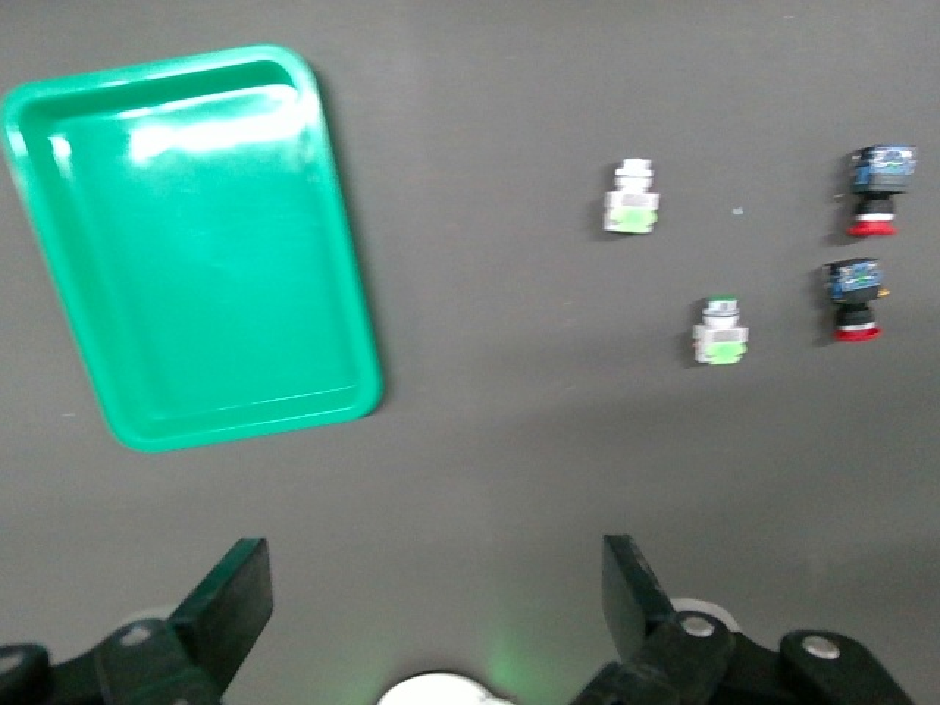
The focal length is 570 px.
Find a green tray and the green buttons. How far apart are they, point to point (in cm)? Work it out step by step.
Green tray: at (190, 243), depth ≈ 52.2 cm
Green buttons: at (632, 199), depth ≈ 49.8 cm
Gap across the image ≈ 40.2 cm
Depth gap = 52.2 - 49.8 = 2.4 cm
Total distance = sqrt(gap across the image^2 + depth gap^2) = sqrt(40.2^2 + 2.4^2) = 40.3 cm
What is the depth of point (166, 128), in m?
0.496
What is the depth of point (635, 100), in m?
0.501
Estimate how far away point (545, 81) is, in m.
0.495
